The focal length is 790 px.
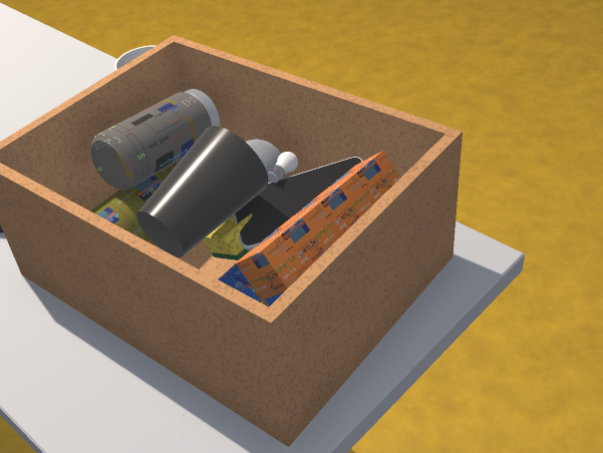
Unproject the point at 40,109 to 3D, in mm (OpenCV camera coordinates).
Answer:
(-398, -178, 1193)

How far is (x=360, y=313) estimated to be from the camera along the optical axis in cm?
74.5

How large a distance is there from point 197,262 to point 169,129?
6.15 inches

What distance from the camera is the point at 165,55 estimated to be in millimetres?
964

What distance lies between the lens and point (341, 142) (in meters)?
0.88

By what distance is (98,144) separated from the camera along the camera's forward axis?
0.87 metres

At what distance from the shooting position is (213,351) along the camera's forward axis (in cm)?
70.8

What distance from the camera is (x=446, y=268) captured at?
0.88 m

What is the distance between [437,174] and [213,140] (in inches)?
8.61

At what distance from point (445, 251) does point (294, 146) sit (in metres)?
0.22

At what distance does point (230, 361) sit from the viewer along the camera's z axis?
0.70 meters

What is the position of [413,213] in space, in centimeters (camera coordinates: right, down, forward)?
(10.6, -1.3, 75.8)

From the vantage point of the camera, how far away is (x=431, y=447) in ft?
5.60

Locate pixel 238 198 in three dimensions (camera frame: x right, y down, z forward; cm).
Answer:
(-6.1, -2.8, 76.7)

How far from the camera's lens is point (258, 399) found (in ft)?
2.32

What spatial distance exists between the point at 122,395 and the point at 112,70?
2.144 feet

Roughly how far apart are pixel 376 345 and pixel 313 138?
0.25 metres
